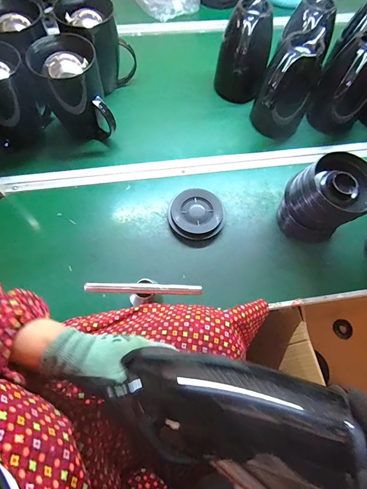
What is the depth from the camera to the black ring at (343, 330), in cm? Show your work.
Opposite edges: (342, 319), (342, 339)
Actual size parallel to the image plane ≈ 6.7 cm
Apparent size = 339 − 319 = 20 px
Focal length ≈ 290 px
Distance from the camera = focal length × actual size / apparent size = 290 × 6.7 / 20 = 97.2 cm
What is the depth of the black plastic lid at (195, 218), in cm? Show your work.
Opposite edges: (167, 214), (224, 214)
Actual size parallel to the image plane ≈ 12.3 cm
Apparent size = 224 − 167 = 57 px
Distance from the camera = focal length × actual size / apparent size = 290 × 12.3 / 57 = 62.6 cm
